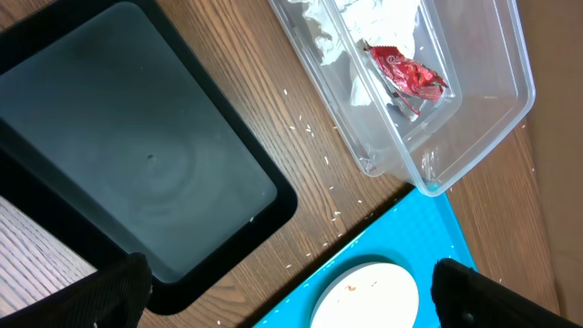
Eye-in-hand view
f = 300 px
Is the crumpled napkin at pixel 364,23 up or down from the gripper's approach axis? Up
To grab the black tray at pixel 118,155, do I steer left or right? Left
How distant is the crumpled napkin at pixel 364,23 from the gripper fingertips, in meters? 0.310 m
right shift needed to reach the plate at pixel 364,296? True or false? True
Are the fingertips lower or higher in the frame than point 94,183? Lower
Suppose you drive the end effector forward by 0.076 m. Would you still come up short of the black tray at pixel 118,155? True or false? True
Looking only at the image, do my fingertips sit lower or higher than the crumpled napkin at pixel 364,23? Lower
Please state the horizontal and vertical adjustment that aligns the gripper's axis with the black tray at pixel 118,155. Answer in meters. Left by 0.167 m and down by 0.045 m
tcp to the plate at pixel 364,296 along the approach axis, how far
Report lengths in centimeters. 23.3 cm
